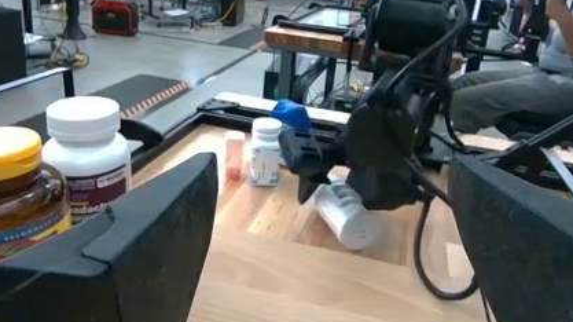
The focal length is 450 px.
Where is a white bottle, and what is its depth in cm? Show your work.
Pixel: (267, 127)
Opposite edges: (264, 185), (266, 118)
Apparent size = √((266 − 264)² + (185 − 118)²) = 67 px
Real size ≈ 8.9 cm
Depth = focal length × real size / apparent size = 450 × 8.9 / 67 = 59.8 cm
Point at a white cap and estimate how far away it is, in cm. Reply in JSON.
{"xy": [81, 116], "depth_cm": 32.4}
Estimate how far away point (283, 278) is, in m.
0.367
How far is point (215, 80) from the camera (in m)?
3.647
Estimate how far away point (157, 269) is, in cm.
7.1
